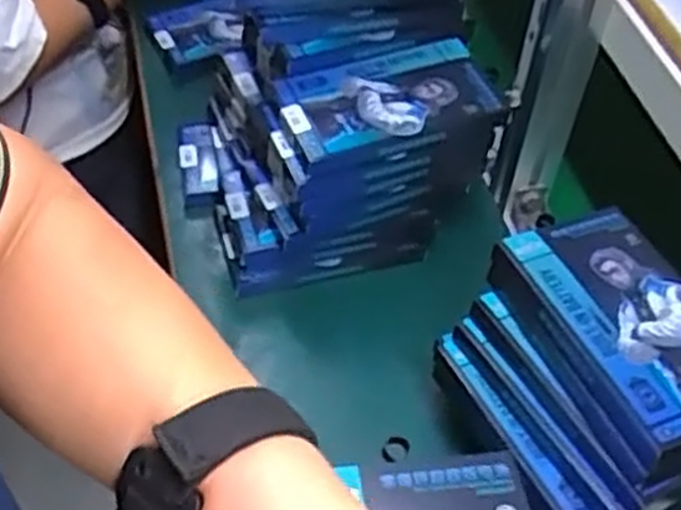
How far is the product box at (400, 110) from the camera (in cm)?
66.3
